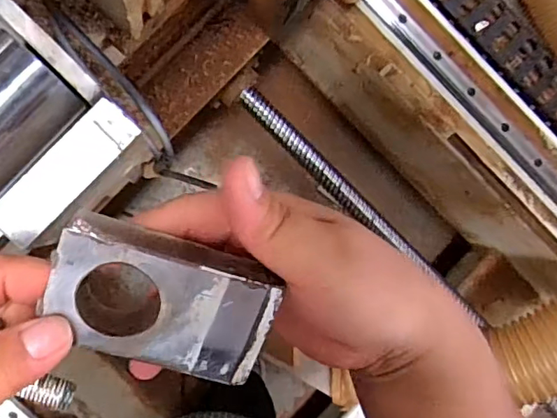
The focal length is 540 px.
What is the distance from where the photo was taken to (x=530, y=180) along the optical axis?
92.2cm

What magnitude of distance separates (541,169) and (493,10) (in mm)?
355

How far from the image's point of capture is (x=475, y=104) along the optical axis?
0.90 m

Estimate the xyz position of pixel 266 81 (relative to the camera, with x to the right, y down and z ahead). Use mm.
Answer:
(-29, -294, 1256)

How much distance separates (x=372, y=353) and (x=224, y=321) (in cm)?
6.8

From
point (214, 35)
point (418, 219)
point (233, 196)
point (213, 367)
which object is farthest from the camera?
point (418, 219)

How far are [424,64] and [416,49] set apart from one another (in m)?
0.03

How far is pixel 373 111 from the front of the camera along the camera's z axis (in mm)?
1043

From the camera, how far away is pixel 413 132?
3.199 ft

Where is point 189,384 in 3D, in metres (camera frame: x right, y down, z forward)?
(-0.205, 0.401, 1.233)

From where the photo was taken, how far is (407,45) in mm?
874

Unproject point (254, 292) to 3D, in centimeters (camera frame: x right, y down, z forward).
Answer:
(-1.0, 3.2, 20.8)

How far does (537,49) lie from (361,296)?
1032 mm

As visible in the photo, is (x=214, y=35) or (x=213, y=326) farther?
(x=214, y=35)

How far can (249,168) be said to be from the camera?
19.2cm

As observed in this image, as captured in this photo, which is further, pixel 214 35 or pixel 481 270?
pixel 481 270

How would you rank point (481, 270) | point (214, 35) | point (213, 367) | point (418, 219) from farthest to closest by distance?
point (418, 219) > point (481, 270) > point (214, 35) > point (213, 367)

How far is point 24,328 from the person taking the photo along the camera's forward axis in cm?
19.4

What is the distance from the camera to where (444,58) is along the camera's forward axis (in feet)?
2.88

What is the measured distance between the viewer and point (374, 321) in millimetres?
218

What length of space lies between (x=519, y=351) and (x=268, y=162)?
66.8 cm

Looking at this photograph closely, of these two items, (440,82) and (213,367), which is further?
(440,82)

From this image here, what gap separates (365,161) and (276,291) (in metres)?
1.10
